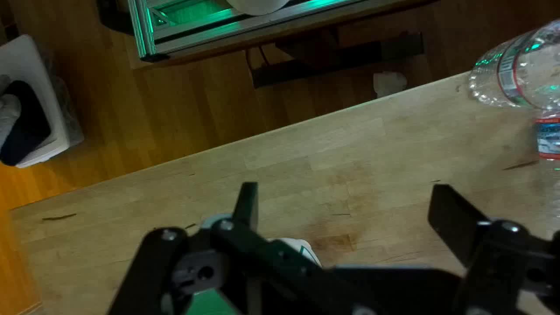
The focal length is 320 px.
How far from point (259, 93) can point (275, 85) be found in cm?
6.9

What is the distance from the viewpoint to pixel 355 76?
1080 mm

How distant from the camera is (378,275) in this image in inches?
3.65

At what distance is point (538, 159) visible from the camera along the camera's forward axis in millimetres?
359

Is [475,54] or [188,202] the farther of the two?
[475,54]

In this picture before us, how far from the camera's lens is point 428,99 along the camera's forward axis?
38.2 cm

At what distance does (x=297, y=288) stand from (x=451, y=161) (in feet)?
1.196

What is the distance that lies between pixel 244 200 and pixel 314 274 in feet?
0.191

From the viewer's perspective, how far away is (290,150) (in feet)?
1.445

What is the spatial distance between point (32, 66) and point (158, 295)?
1.506 m

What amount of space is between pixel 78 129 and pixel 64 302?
0.977 m

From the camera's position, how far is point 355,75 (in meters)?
1.079

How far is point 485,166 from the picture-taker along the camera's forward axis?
0.375 m

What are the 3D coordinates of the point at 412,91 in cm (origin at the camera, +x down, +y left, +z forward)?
(-8.2, -15.6, 38.7)

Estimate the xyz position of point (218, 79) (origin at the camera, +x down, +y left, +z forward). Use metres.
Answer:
(-0.303, 0.246, 1.231)

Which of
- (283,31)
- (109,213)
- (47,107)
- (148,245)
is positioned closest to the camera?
(148,245)

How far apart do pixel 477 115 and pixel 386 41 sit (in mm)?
740

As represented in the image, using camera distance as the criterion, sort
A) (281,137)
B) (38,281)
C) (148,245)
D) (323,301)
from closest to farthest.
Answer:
(323,301), (148,245), (281,137), (38,281)

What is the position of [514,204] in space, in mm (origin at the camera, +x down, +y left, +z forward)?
(53, -268, 372)

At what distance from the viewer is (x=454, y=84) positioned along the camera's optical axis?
0.372 meters

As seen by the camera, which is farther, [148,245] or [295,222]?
[295,222]

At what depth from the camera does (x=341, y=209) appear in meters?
0.430

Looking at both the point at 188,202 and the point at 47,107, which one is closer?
the point at 188,202
